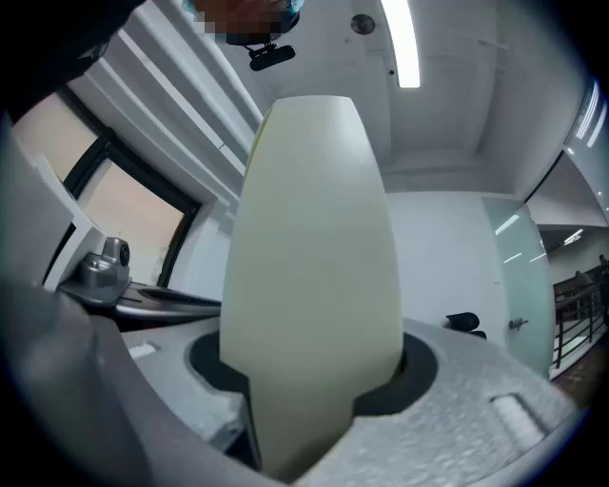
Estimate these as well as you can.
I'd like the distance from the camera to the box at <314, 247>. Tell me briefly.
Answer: 0.06 m, roughly.
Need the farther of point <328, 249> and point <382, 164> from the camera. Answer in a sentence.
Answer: I think point <382, 164>.
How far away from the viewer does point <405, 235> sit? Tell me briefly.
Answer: About 1.33 m.
